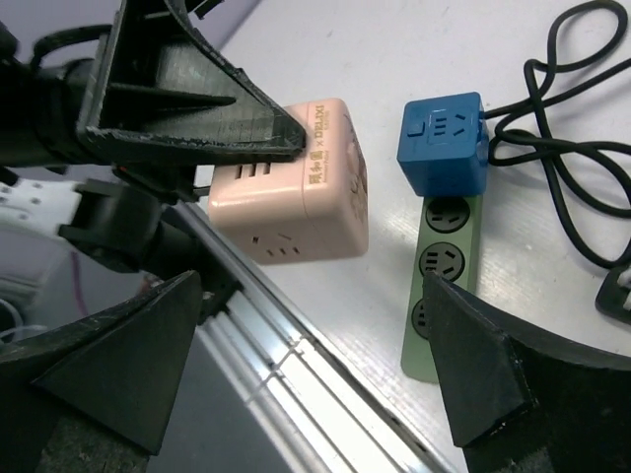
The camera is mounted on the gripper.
(1) Which direction should the gripper move sideways to give the green power strip a wide berth?
Solution: left
(2) Considering only horizontal position, should the small bright blue boxy plug be moved right or left to be centred in the frame?
Solution: left
(3) Is advancing the gripper 24 cm too little to take its fingertips up to the green power strip?
Solution: No
(4) In the image, should the green power strip move up or down to reach the small bright blue boxy plug?
Solution: up
